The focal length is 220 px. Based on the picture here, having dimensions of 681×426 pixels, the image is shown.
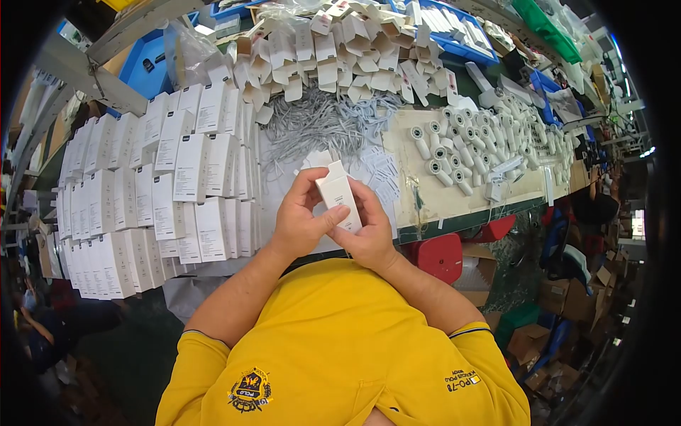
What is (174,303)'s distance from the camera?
38.72 inches

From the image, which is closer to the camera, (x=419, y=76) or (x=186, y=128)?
(x=186, y=128)

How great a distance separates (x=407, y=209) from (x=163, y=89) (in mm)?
897

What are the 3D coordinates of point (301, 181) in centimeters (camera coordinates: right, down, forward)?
(-3.7, -4.5, 29.2)

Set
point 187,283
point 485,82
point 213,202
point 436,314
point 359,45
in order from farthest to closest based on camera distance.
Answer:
point 187,283 > point 485,82 > point 359,45 > point 213,202 > point 436,314

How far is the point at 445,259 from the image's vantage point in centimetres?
93.6

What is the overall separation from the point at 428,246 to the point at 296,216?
2.713ft

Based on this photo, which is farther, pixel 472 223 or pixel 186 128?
pixel 472 223

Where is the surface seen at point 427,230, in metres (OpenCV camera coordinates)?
(0.315, 0.052, 0.645)

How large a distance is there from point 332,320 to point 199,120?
0.429m

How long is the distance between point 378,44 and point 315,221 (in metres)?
0.549

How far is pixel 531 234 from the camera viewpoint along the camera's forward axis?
144.7cm

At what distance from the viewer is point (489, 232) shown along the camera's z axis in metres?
1.024

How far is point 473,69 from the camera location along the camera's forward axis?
2.083 feet

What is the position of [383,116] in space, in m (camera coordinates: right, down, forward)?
(0.170, -0.307, 0.614)

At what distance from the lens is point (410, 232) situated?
0.643 metres

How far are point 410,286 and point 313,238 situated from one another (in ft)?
0.587

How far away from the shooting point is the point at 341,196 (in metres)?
0.300

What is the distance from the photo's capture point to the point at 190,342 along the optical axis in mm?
233

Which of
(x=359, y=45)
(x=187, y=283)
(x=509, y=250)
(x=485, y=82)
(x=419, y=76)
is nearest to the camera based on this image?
(x=359, y=45)

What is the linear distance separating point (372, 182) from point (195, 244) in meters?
0.488

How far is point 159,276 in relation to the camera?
0.335 m

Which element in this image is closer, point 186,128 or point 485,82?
point 186,128
